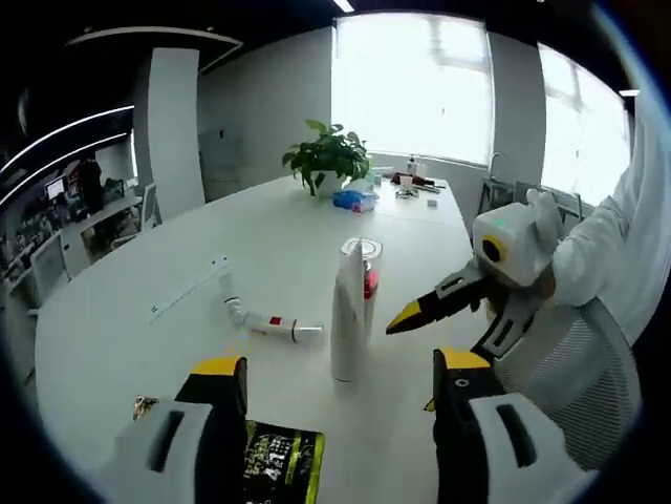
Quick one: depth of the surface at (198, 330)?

0.305 m

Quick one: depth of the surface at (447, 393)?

0.068 m

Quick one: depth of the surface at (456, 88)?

1.594 m

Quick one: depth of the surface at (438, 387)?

0.081 m

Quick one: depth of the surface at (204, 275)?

0.446 m

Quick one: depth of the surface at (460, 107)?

1.681 m

